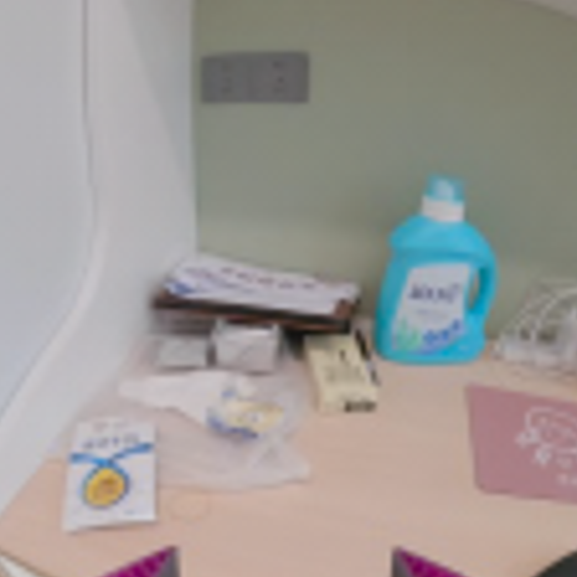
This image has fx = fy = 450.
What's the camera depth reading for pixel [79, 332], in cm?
~51.4 cm
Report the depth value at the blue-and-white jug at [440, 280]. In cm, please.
~60.2 cm
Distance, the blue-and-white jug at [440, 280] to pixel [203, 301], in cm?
~33.3 cm
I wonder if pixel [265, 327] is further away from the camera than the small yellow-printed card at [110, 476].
yes
